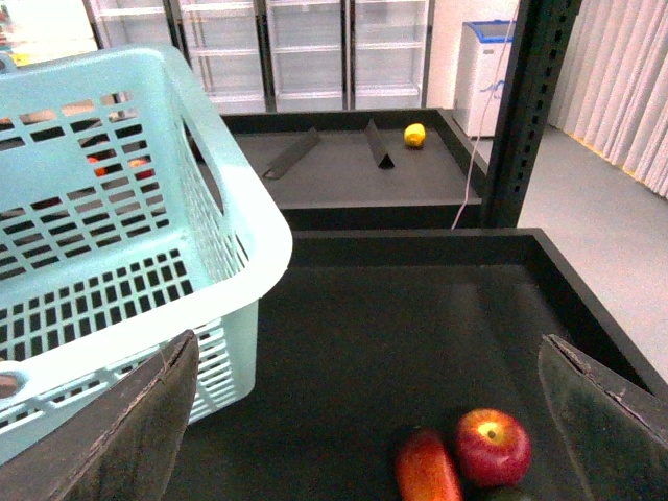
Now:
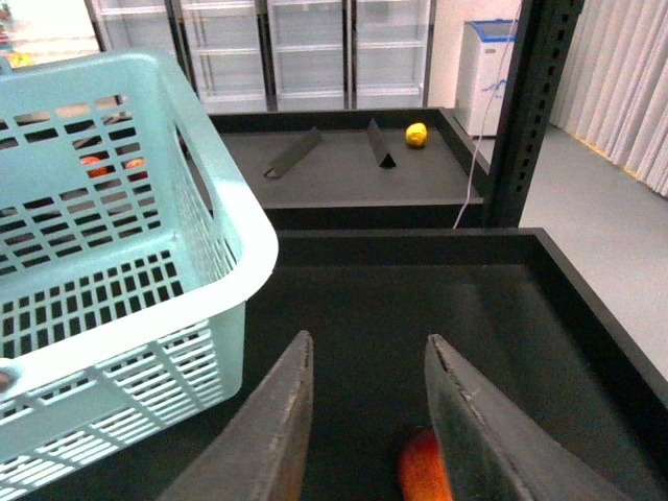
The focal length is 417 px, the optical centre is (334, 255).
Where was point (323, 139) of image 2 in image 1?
[321, 140]
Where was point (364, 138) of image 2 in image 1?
[363, 139]
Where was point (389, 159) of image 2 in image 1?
[388, 159]
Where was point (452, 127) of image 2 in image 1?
[450, 128]
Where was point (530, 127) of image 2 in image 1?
[528, 128]
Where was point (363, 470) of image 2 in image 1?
[362, 470]
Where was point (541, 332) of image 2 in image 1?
[539, 332]
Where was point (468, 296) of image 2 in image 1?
[466, 297]
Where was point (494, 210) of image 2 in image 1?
[492, 210]
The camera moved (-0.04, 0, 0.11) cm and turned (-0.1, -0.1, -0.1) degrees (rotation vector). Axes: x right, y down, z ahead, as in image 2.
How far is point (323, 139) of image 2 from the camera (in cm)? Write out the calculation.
Same point in image 1: (321, 140)
Lens distortion: small
With the camera's turn undone = (321, 140) rotated by (0.1, 0.1, 0.1) degrees = (322, 139)
Shift in x = 322 - 323 = -1 px, too small to triangulate
Depth ~ 139.3 cm
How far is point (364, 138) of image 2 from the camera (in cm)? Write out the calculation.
Same point in image 1: (363, 139)
Lens distortion: small
With the camera's turn undone = (363, 139) rotated by (0.1, 0.1, 0.1) degrees = (364, 138)
Shift in x = 364 - 364 = 0 px, too small to triangulate
Depth ~ 139.3 cm
